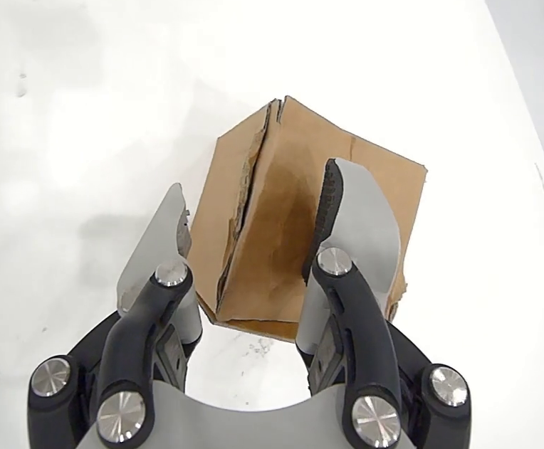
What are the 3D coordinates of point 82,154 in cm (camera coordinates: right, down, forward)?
(-10.1, -3.5, 17.1)

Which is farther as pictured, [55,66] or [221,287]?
[55,66]

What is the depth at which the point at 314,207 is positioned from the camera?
12.7cm

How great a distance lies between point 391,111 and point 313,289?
19.7 cm

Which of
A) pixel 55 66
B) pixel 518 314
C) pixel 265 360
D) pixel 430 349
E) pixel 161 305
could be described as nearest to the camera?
pixel 161 305

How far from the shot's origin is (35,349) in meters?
0.170

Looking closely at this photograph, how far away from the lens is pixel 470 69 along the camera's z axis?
273 millimetres

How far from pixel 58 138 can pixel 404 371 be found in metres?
0.181

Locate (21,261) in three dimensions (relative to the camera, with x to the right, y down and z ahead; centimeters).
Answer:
(-12.5, 1.9, 16.5)

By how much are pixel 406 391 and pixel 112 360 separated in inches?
2.42

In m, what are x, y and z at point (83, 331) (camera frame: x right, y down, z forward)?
(-0.099, 0.056, 0.178)

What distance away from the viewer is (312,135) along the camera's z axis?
126mm

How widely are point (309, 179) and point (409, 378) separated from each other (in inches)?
2.78

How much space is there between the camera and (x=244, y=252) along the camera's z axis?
11.7 cm

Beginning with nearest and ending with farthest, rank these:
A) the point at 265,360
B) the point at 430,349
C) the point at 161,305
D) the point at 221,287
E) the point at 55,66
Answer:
the point at 161,305
the point at 221,287
the point at 55,66
the point at 265,360
the point at 430,349

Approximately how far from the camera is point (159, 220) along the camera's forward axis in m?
0.108

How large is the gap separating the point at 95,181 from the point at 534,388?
401 millimetres

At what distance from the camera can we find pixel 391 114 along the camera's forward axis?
244mm

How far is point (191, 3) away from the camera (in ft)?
0.608

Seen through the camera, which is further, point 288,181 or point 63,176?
point 63,176

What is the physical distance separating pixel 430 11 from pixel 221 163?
22.4 cm

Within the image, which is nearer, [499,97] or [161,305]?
[161,305]

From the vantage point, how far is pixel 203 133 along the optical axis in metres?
0.194
